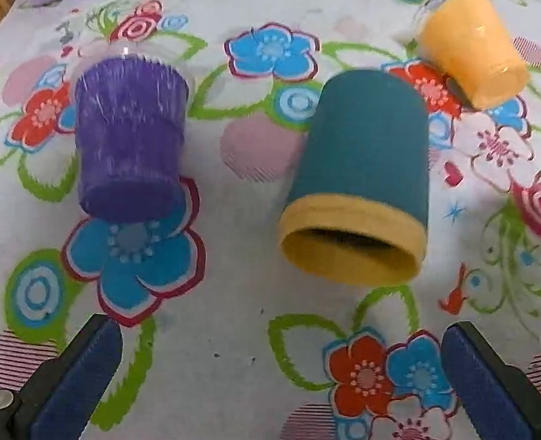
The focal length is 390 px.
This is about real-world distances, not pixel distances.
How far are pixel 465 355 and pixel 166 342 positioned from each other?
0.14 metres

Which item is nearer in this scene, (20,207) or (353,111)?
(353,111)

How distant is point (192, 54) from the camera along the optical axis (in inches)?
11.35

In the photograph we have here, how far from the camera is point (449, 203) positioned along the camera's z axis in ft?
0.70

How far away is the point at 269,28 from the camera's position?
1.000 ft

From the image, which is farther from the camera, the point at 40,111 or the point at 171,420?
the point at 40,111

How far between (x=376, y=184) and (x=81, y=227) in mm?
169

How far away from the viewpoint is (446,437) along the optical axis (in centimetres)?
15.0

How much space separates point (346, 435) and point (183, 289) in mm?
109

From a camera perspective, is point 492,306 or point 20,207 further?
point 20,207

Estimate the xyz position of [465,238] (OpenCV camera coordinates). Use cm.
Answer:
(11.3, 1.2, 20.3)

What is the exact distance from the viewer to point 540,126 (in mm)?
248

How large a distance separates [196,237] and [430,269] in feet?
0.42

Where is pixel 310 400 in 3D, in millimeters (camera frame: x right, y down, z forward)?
(18, 84, 164)

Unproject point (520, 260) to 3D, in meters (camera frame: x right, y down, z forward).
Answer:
(0.150, 0.026, 0.194)

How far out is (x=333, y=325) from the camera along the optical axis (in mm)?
182

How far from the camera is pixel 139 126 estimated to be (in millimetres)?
177

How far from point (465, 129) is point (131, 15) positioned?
324 mm

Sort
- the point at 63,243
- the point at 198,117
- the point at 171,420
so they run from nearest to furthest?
1. the point at 171,420
2. the point at 63,243
3. the point at 198,117

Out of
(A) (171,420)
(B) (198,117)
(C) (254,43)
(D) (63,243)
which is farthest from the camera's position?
(C) (254,43)

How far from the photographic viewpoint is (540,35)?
323 millimetres

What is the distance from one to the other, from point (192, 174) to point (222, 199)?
27 mm

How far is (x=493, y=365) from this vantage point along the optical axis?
0.08m
